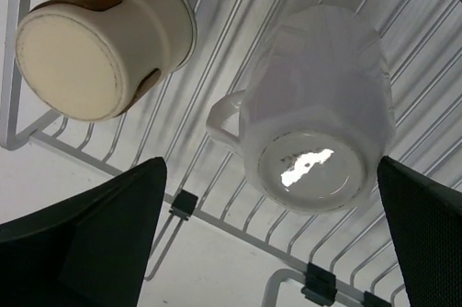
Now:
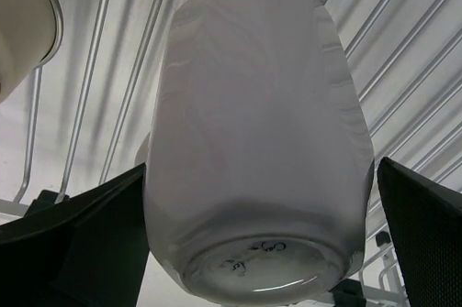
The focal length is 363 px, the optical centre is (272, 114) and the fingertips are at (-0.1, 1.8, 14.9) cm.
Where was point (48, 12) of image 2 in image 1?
[190, 33]
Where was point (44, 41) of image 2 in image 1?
[183, 52]
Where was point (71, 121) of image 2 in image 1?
[173, 124]
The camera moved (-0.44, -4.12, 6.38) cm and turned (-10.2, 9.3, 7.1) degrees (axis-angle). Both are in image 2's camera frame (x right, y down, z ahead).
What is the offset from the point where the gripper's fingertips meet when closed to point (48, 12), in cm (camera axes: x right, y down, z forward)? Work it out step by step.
In image 1: (190, 33)
Lens distortion: small
Corrected for the turn = (190, 33) rotated by (10.2, -9.3, -7.1) degrees = (103, -29)
Parallax in x = 103 - 48 = 55 px
Pixels from centre = 103 - 272 = -169 px
Depth = (focal length · move right - pixels from centre · move ahead) / parallax = (363 · (-0.44) - (-169) · 6.38) / 55 = (-159.72 - (-1078.22)) / 55 = 918.5 / 55 = 16.7 cm
Right of the camera ≈ -10.5 cm
Down from the camera ≈ -4.8 cm
From the fingertips = (right, down, depth) - fingertips = (-10.5, -4.8, 16.7) - (-0.1, 1.8, 14.9) = (-10.4, -6.6, 1.8) cm
Between the fingers? no
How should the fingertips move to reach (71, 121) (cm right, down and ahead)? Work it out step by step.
In image 1: (173, 124)
Lens distortion: small
Corrected for the turn = (173, 124) rotated by (10.2, -9.3, -7.1) degrees = (103, 75)
Parallax in y = 75 - 121 = -46 px
Pixels from centre = 75 - 114 = -39 px
Depth = (focal length · move down - pixels from centre · move ahead) / parallax = (363 · (-4.12) - (-39) · 6.38) / (-46) = (-1495.56 - (-248.82)) / (-46) = -1246.74 / (-46) = 27.1 cm
Right of the camera ≈ -15.2 cm
Down from the camera ≈ 0.5 cm
From the fingertips = (right, down, depth) - fingertips = (-15.2, 0.5, 27.1) - (-0.1, 1.8, 14.9) = (-15.1, -1.3, 12.2) cm
Between the fingers? no
